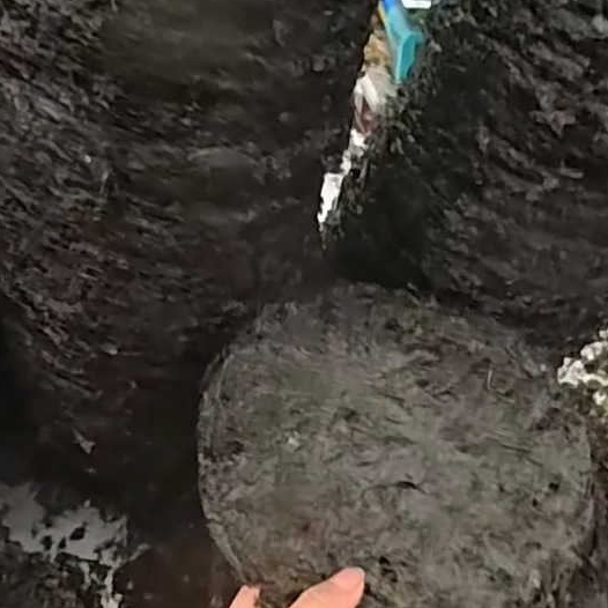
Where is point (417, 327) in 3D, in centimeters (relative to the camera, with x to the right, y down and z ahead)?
(6.6, 1.4, 40.0)

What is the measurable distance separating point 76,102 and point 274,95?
82 millimetres

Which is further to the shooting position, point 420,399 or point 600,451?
point 600,451

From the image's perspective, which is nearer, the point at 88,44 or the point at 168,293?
the point at 88,44

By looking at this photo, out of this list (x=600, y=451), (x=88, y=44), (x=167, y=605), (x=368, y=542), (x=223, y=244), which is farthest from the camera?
(x=600, y=451)

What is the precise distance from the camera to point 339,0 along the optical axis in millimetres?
294

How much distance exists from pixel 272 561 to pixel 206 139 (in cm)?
19.0

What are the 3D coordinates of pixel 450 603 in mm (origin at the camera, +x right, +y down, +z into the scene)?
(67, 137, 314)

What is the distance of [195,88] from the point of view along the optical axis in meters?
0.29

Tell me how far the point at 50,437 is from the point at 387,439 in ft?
0.86

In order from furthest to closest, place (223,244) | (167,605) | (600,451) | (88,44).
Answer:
(600,451)
(167,605)
(223,244)
(88,44)

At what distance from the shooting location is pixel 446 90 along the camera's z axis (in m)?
0.38

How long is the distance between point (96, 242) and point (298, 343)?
0.12m

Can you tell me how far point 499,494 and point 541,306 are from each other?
12.0 centimetres

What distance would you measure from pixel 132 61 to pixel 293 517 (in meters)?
0.21

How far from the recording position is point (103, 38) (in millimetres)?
272

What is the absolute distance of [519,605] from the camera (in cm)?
31.6

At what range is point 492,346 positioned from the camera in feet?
1.32

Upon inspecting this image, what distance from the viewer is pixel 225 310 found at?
1.295 feet

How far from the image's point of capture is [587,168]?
34.4cm

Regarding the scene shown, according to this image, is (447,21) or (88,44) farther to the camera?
(447,21)

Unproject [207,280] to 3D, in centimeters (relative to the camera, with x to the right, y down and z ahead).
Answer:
(-5.1, -1.2, 37.3)

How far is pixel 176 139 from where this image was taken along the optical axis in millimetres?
306
